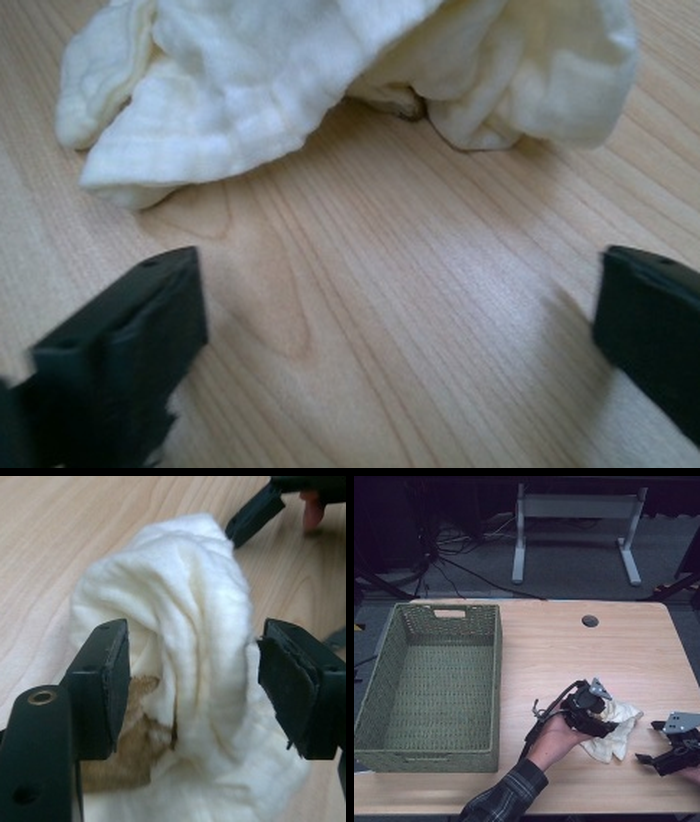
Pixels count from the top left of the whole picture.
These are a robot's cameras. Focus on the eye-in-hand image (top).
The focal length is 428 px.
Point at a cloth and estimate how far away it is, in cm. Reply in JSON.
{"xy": [338, 75], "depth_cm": 8.6}
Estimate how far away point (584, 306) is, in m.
0.101
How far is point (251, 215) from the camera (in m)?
0.111
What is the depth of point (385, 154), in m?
0.120
